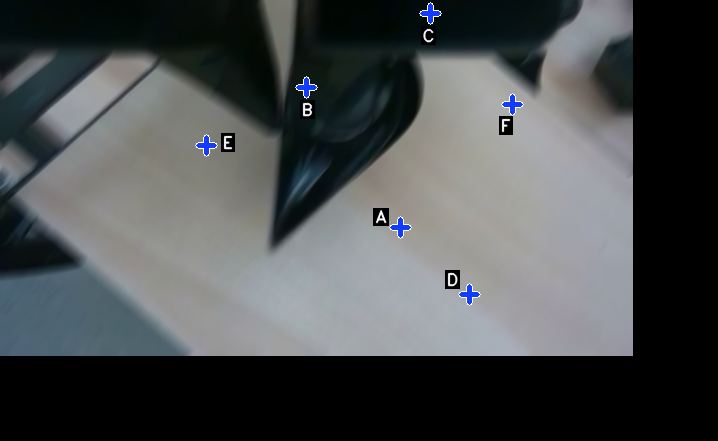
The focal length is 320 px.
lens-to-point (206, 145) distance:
14cm.
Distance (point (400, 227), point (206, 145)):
9cm.
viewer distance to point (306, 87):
7cm.
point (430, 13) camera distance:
4cm.
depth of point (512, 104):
16cm.
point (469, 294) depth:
15cm.
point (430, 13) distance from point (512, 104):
15cm.
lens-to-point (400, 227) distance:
15cm.
